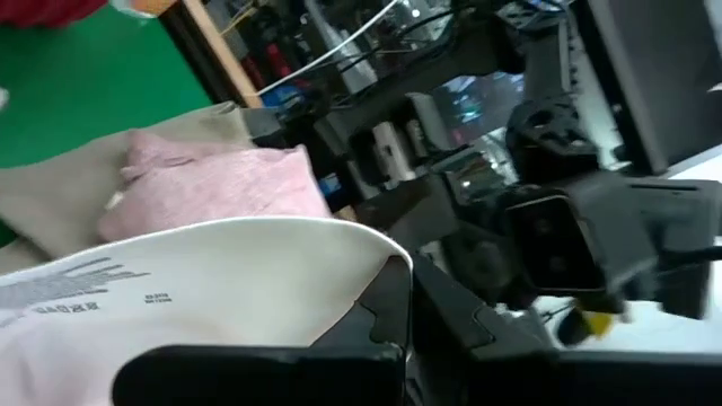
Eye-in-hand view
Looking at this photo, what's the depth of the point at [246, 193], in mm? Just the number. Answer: 249
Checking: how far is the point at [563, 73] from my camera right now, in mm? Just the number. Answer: 346
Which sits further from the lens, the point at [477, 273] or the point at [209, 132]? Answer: point at [209, 132]
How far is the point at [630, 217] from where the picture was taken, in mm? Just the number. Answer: 156
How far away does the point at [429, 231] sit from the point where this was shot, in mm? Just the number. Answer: 178
